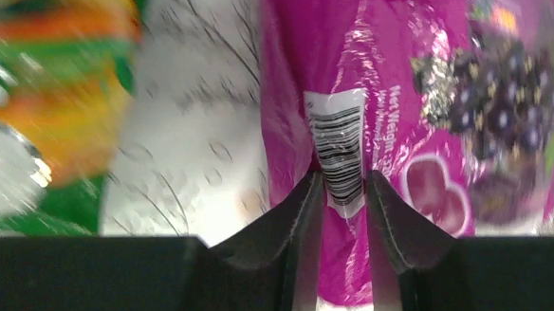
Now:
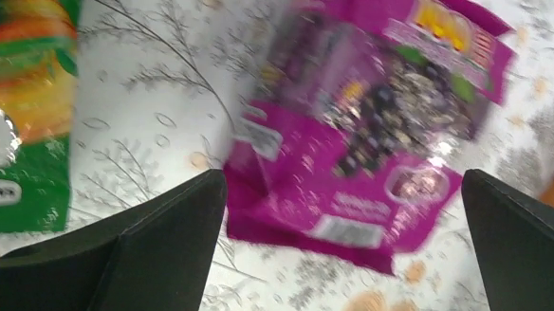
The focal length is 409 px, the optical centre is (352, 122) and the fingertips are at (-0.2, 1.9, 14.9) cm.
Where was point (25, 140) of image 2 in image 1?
[51, 182]
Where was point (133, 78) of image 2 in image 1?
[190, 95]
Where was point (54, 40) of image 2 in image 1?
[112, 41]
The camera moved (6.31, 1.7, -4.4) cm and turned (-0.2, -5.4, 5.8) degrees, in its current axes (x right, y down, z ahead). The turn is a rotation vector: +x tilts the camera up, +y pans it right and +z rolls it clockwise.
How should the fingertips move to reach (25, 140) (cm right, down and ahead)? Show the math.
Same point in image 1: (51, 182)
Lens distortion: small
Corrected for the turn = (51, 182) rotated by (0.2, 5.4, -5.8) degrees = (114, 203)
Disparity in x = 114 - 25 = 89 px
Pixels from centre = 114 - 352 = -238 px
Depth = (focal length * move right - pixels from centre * move ahead) / disparity = (409 * 6.31 - (-238) * (-4.4)) / 89 = (2580.79 - 1047.2) / 89 = 1533.59 / 89 = 17.2 cm
Right of the camera ~ -14.0 cm
Down from the camera ~ 0.8 cm
From the fingertips = (right, down, depth) - fingertips = (-14.0, 0.8, 17.2) - (-0.2, 1.9, 14.9) = (-13.8, -1.1, 2.3) cm
Between the fingers? no
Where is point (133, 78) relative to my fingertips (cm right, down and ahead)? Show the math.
Same point in image 1: (190, 95)
Lens distortion: small
Corrected for the turn = (190, 95) rotated by (0.2, 5.4, -5.8) degrees = (231, 109)
Disparity in x = 231 - 133 = 98 px
Pixels from centre = 231 - 352 = -121 px
Depth = (focal length * move right - pixels from centre * move ahead) / disparity = (409 * 6.31 - (-121) * (-4.4)) / 98 = (2580.79 - 532.4) / 98 = 2048.39 / 98 = 20.9 cm
Right of the camera = (x - centre x) * depth / focal length = (133 - 352) * 20.9 / 409 = -11.2 cm
Down from the camera = (y - centre y) * depth / focal length = (78 - 122) * 20.9 / 409 = -2.2 cm
From the fingertips = (right, down, depth) - fingertips = (-11.2, -2.2, 20.9) - (-0.2, 1.9, 14.9) = (-11.0, -4.1, 6.0) cm
Between the fingers? no
